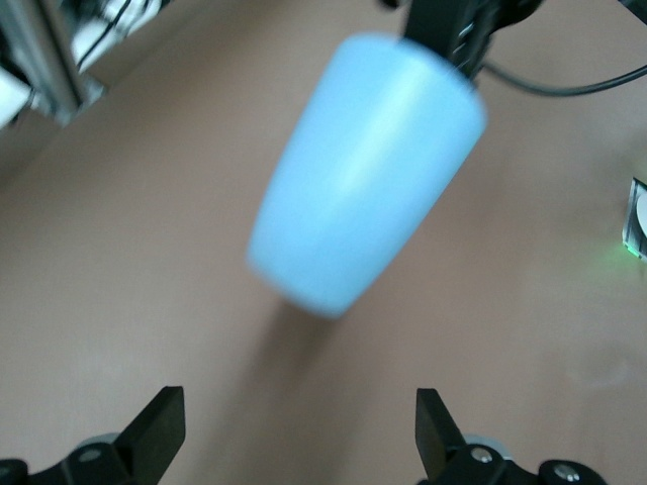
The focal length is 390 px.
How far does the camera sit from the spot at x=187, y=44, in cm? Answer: 57.8cm
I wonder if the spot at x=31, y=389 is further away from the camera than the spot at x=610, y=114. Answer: no
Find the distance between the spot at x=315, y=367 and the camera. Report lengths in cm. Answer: 50.2cm
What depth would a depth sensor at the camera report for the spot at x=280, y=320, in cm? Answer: 50.6cm
